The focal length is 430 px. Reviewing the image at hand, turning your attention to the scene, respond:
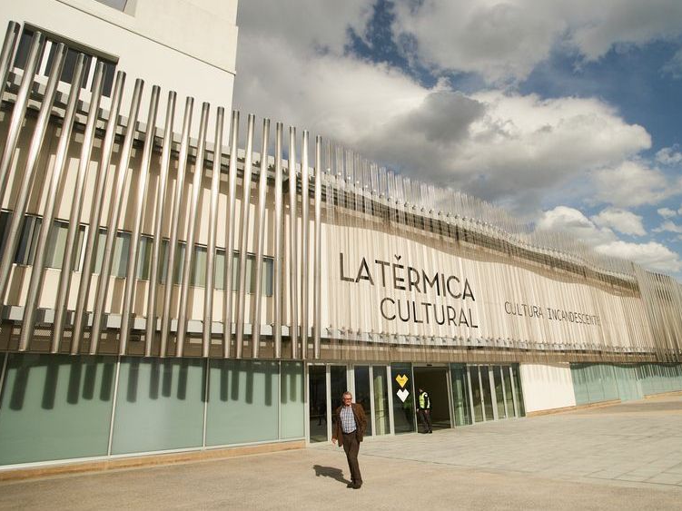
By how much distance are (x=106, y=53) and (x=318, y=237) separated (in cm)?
1149

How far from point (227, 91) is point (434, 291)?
13727 mm

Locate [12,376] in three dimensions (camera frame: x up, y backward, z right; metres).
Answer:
(-3.03, -11.44, -8.17)

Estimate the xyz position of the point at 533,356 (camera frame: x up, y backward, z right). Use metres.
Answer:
(-5.94, -24.13, 11.37)

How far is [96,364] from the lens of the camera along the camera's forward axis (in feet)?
41.0

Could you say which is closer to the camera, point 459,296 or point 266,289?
point 266,289

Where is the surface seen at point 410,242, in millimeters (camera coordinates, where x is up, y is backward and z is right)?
(596, -19893, 3313)

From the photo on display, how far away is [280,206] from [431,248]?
8482mm

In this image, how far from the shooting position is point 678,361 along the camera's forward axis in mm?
35067

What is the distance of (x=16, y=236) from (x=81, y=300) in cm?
214

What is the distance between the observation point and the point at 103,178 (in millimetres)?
12658

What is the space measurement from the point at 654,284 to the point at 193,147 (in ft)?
130

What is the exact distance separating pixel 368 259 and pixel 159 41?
1329 centimetres

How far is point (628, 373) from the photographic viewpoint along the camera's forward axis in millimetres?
32601

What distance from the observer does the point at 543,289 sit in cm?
2610

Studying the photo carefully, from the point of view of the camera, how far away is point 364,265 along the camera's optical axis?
59.0 feet

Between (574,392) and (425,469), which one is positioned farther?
(574,392)

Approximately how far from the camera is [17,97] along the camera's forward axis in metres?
12.1

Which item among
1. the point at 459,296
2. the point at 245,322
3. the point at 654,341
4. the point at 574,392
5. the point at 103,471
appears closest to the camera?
the point at 103,471

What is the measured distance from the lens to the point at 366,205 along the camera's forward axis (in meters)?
18.5

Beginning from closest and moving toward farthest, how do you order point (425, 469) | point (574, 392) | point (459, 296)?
point (425, 469) → point (459, 296) → point (574, 392)

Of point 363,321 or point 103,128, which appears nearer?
point 103,128

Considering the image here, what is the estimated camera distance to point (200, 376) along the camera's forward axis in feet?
45.9
